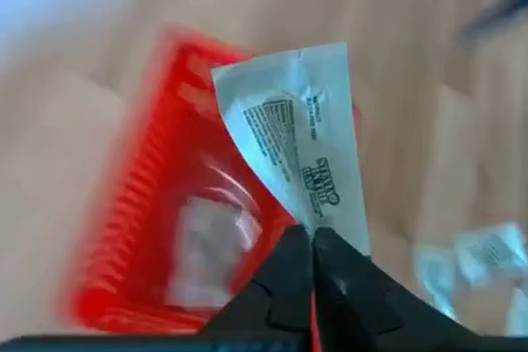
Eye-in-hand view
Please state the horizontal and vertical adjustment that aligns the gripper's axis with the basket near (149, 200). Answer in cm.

left: 8.1 centimetres, down: 3.6 centimetres

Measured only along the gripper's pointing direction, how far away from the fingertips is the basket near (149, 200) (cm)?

11.9 centimetres

